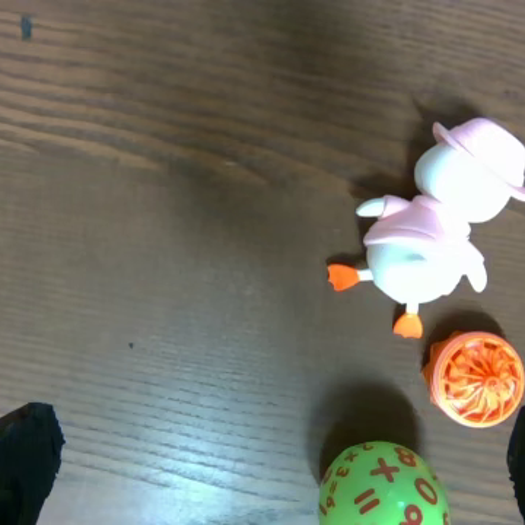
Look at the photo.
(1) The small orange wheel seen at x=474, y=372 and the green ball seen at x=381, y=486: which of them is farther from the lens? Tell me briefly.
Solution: My answer is the small orange wheel.
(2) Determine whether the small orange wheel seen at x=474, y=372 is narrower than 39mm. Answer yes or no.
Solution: no
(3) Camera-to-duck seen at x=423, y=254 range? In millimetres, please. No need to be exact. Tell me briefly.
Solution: 234mm.
